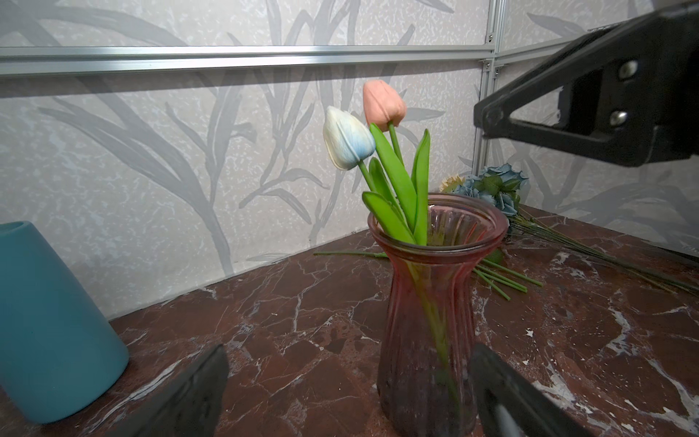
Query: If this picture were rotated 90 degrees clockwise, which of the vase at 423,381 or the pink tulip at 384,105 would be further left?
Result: The vase.
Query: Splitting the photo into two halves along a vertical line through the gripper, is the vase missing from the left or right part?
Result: Left.
